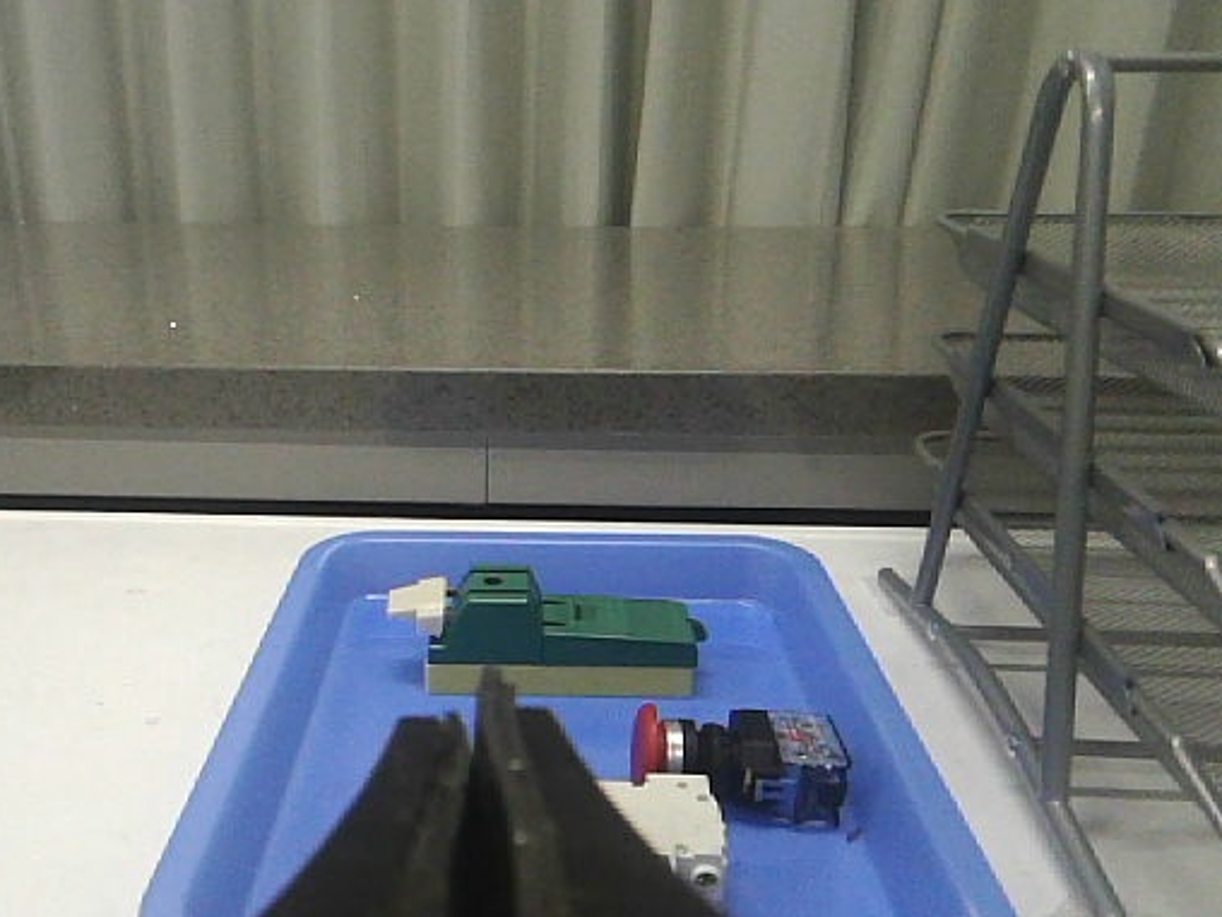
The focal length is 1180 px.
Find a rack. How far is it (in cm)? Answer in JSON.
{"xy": [1086, 460], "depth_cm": 40.5}
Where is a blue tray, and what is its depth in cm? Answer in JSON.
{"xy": [888, 908], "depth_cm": 39.3}
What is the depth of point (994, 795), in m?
0.46
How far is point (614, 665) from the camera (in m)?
0.52
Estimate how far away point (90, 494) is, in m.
0.75
